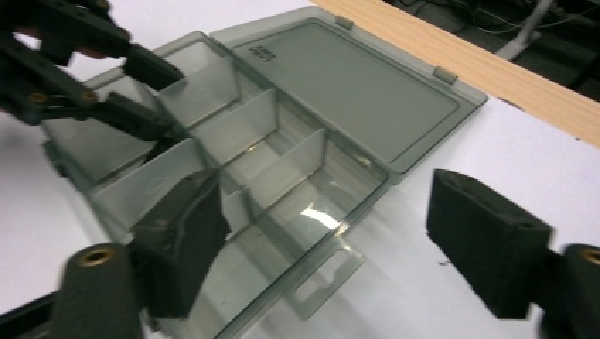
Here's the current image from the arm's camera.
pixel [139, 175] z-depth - 17.1 cm
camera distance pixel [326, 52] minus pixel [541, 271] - 22.8 cm
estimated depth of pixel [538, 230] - 6.4 cm
